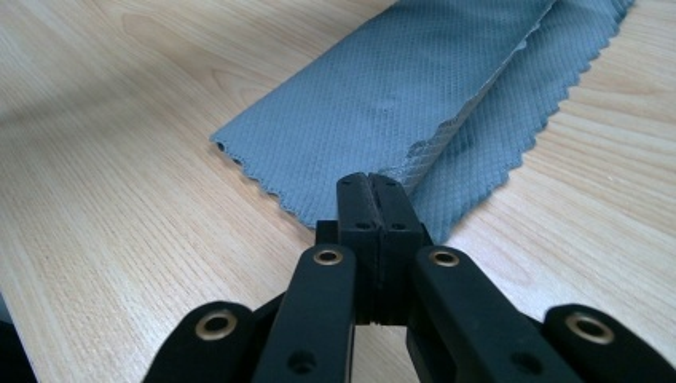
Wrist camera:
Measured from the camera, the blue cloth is 0.178 m away.
